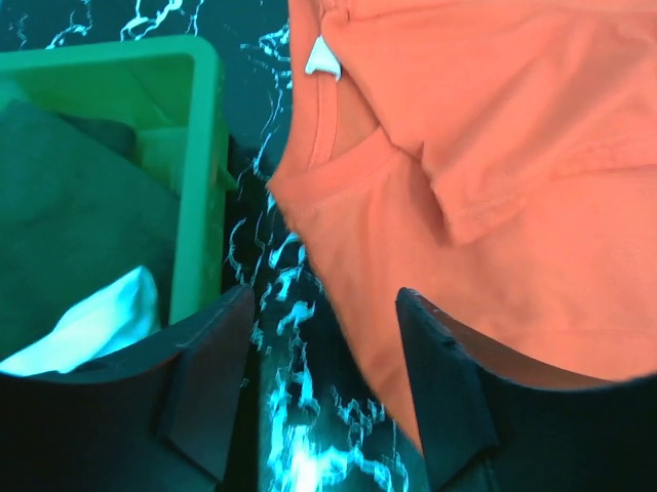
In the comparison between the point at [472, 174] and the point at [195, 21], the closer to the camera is the point at [472, 174].
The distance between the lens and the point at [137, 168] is 203 millimetres.
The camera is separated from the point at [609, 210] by 211 millimetres.
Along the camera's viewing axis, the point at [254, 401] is 207 millimetres out.
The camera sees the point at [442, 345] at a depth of 98 millimetres.
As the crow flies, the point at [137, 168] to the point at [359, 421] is 171 millimetres.
